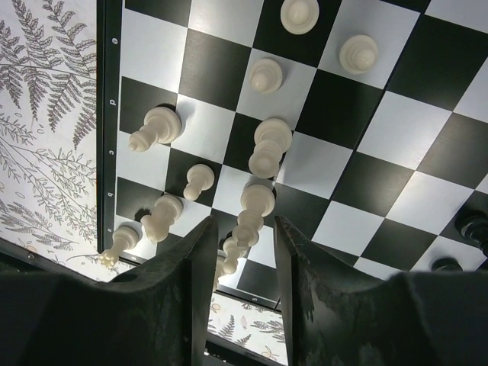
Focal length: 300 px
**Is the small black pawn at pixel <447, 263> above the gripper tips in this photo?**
no

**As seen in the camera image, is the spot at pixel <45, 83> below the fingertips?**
no

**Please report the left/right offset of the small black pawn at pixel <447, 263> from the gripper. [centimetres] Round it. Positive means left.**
-12

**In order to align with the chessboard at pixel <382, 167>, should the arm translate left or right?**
right

